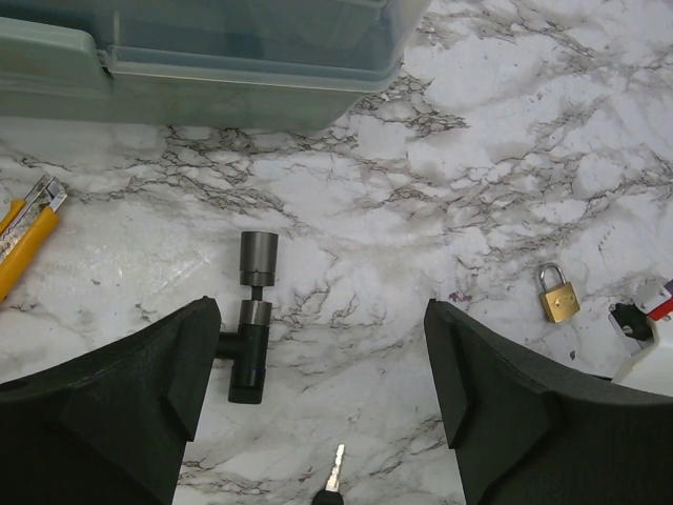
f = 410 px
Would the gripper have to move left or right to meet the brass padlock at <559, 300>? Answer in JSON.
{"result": "right"}

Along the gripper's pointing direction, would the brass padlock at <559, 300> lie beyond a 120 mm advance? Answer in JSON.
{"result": true}

